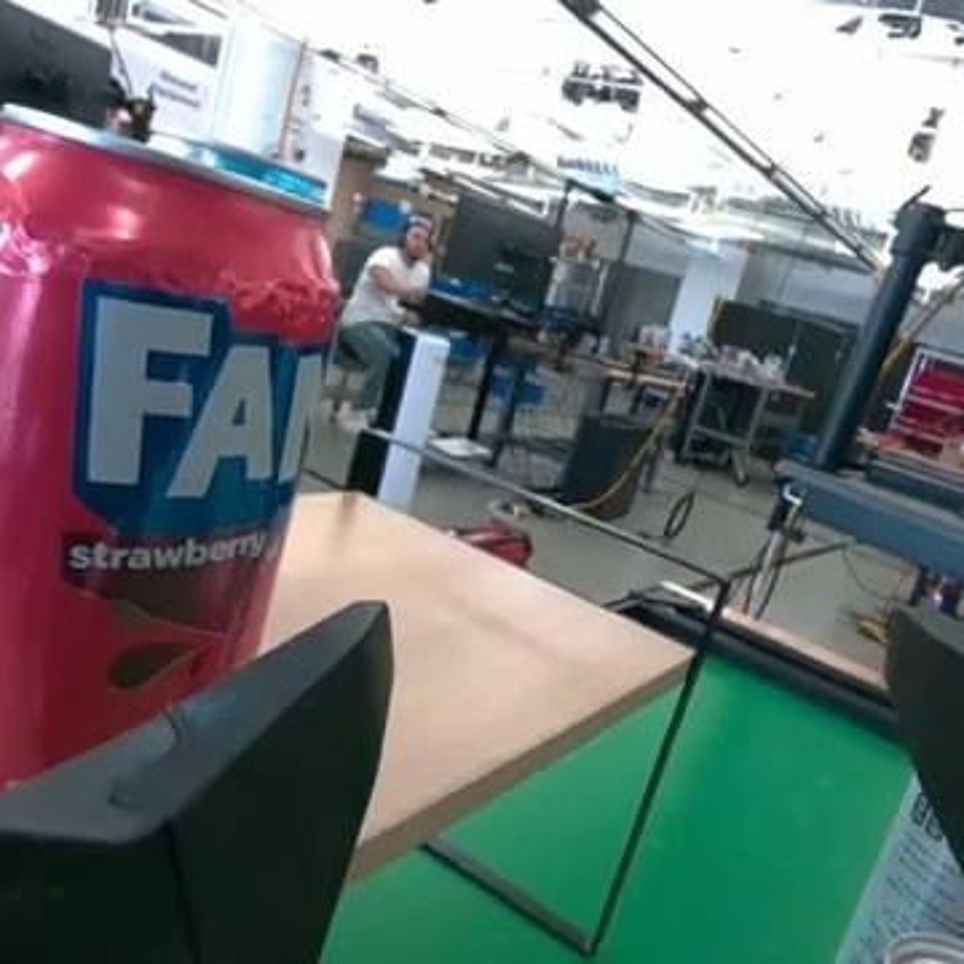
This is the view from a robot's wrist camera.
Prompt: Suppose one were moved onto the camera's line of sight to the other, both keeping their distances. Which of the red strawberry Fanta can @ (132, 298) or the white can @ (917, 901) would be blocked?
Response: The white can

Prompt: Once the picture is given a quarter turn to the right, is the white can @ (917, 901) positioned higher or lower than the red strawberry Fanta can @ (132, 298)?
Response: Lower

Prompt: Turn this picture through a full turn: is the red strawberry Fanta can @ (132, 298) then on the right or left of it?
Response: Left

Prompt: If the left and right halves of the photo were swapped, would the white can @ (917, 901) end up in the right half?
Response: No

